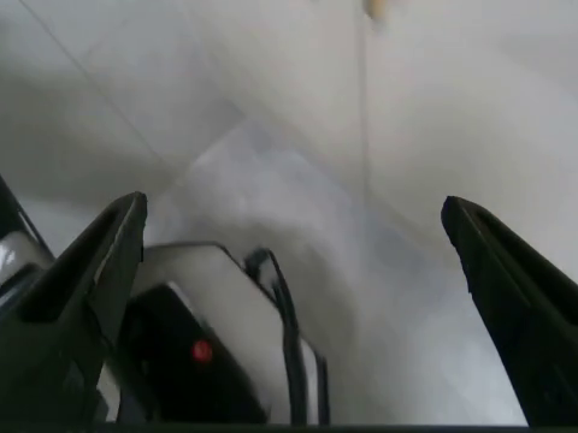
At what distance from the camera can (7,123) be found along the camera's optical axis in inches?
25.05

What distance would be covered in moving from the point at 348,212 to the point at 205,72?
42.0 cm

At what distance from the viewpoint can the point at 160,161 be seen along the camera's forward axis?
896 millimetres

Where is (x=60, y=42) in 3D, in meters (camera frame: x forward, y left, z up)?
(0.609, 0.364, 0.278)

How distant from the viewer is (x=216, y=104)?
894 mm

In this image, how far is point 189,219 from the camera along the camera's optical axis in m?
0.921

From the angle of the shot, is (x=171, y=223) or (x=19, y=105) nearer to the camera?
(x=19, y=105)

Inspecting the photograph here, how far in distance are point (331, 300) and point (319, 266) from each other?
0.072 metres

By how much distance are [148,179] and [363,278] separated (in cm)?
52.8

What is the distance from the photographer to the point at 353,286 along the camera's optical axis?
77.4 centimetres

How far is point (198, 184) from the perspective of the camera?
949mm

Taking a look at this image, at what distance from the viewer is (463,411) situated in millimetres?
660

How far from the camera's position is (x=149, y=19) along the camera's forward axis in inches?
26.68

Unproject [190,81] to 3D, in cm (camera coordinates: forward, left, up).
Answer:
(81.2, 20.4, 28.2)

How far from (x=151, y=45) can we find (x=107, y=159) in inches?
9.83

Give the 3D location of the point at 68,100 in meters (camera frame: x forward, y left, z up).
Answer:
(0.674, 0.388, 0.205)

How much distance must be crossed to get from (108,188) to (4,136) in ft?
0.772

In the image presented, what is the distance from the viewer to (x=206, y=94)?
860 millimetres

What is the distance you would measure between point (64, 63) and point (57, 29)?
2.13 inches
